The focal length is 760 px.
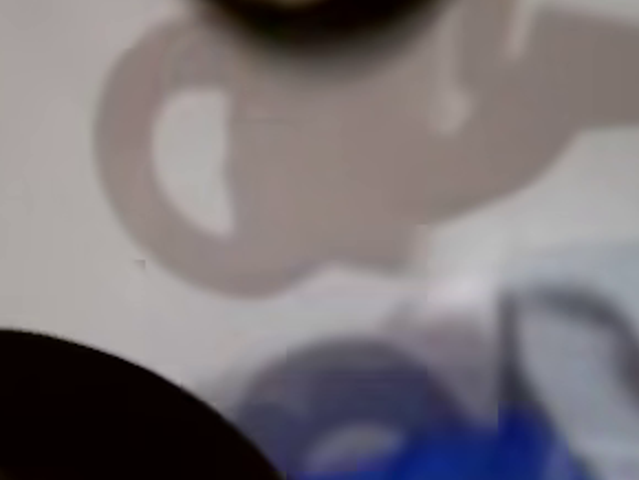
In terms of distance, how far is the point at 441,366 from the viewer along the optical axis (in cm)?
19.4

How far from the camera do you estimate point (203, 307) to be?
0.720 ft

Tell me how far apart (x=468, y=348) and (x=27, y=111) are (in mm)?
142

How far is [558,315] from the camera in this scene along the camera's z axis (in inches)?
7.00

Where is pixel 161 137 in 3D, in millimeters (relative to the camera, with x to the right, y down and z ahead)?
(-43, -28, 206)

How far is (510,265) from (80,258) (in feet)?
0.421

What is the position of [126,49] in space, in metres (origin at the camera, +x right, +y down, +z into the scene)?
(-0.051, -0.051, 0.200)

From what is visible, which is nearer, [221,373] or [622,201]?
[622,201]

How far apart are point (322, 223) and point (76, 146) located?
7.9 centimetres

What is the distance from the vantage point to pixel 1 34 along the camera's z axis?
0.217 m

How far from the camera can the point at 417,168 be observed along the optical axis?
179 mm

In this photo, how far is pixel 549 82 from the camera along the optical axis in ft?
0.528

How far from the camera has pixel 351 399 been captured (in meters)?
0.208

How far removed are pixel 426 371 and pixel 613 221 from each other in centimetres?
6.0

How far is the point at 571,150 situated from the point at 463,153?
23 mm

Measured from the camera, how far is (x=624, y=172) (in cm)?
16.1

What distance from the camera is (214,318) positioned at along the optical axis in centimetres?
21.9

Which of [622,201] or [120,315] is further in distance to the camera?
[120,315]

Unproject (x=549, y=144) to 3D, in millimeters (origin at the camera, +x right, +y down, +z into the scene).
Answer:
(49, -20, 165)

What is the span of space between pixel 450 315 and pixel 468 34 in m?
0.067
